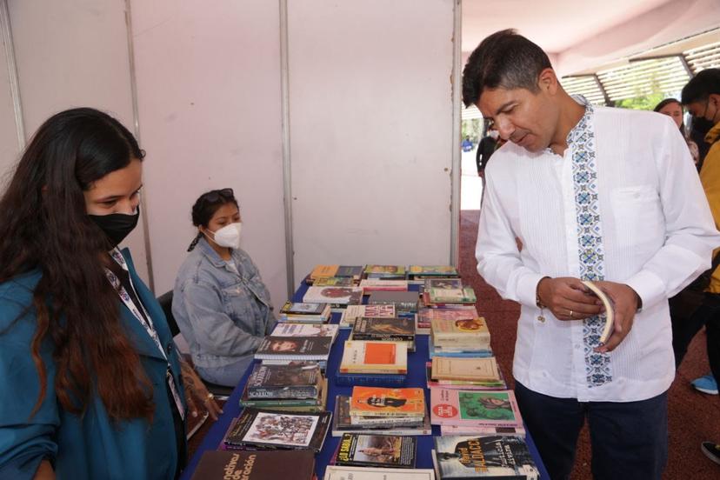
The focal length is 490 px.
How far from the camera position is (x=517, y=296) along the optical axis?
4.42 feet

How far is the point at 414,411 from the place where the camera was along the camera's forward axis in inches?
50.8

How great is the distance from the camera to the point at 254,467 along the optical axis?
42.2 inches

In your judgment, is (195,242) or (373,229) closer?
(195,242)

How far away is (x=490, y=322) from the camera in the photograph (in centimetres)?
418

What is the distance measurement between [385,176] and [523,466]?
2414 millimetres

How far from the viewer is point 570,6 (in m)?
5.93

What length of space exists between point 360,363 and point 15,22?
2.75 m

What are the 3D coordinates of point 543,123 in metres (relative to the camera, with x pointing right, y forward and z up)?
(0.47, 1.28, 0.30)

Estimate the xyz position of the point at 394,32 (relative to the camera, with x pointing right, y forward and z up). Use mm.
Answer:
(217, 3119, 1307)

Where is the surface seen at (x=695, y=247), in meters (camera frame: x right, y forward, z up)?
(0.83, 1.23, -0.02)

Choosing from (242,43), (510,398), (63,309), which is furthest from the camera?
(242,43)

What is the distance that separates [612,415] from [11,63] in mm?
3263

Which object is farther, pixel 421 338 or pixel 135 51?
pixel 135 51

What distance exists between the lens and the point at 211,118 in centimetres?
331

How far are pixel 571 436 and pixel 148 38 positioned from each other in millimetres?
3272

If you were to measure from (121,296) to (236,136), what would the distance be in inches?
92.4

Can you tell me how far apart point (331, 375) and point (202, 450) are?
1.58 feet

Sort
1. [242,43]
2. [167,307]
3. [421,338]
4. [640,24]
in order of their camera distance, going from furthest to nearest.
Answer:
[640,24] → [242,43] → [167,307] → [421,338]

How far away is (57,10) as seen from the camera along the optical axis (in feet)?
9.43

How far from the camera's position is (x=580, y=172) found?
131 cm

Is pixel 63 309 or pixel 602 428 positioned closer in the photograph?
pixel 63 309

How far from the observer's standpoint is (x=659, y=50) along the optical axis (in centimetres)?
680
